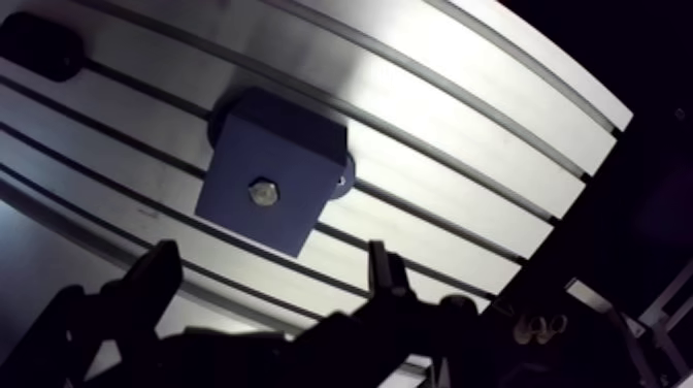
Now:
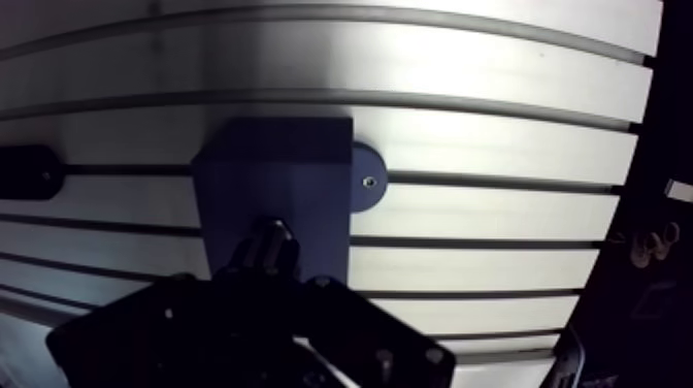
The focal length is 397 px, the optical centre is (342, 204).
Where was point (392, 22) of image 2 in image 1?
[409, 71]
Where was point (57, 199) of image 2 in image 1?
[64, 84]
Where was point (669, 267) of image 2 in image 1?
[545, 352]
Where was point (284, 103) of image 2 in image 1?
[300, 94]
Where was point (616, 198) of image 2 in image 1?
[518, 267]
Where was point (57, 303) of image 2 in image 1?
[12, 176]
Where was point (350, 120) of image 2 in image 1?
[345, 129]
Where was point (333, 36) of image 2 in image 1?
[360, 61]
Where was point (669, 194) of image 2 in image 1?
[569, 290]
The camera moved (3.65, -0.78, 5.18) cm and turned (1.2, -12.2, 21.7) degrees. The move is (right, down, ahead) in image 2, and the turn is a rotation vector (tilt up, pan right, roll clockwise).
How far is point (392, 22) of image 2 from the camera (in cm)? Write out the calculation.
In image 1: (409, 71)
Lens distortion: too large to triangulate
Depth by eye ≈ 20.3 cm
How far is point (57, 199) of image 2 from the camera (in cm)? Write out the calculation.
In image 1: (64, 84)
Lens distortion: too large to triangulate
Depth by eye ≈ 26.7 cm
